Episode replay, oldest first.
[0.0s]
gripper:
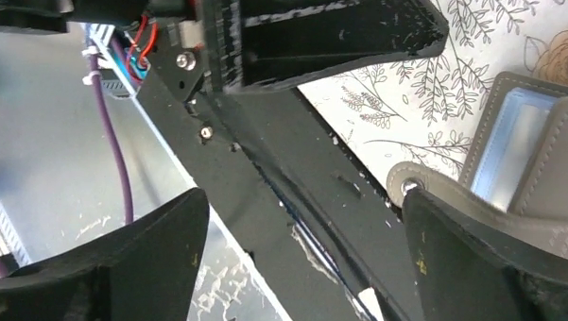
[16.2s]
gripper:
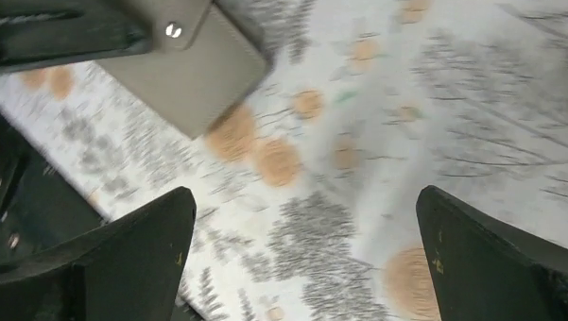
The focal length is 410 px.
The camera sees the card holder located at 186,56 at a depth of 23.5 centimetres.
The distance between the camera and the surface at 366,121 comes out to 22.0 centimetres.
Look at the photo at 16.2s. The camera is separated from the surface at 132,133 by 30.4 centimetres.
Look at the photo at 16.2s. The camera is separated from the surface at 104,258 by 8.8 centimetres.
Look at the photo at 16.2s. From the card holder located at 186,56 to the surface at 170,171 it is 8.8 centimetres.
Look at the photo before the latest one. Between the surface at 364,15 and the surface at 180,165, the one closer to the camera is the surface at 364,15.
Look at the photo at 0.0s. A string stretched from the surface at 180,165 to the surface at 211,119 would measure 5.6 centimetres.
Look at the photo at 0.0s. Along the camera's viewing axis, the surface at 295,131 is 26.8 centimetres out.
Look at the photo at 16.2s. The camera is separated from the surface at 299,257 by 24.0 centimetres.
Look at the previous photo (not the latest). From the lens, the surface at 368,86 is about 23.2 centimetres away.
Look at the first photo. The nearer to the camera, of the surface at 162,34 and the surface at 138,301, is the surface at 138,301.
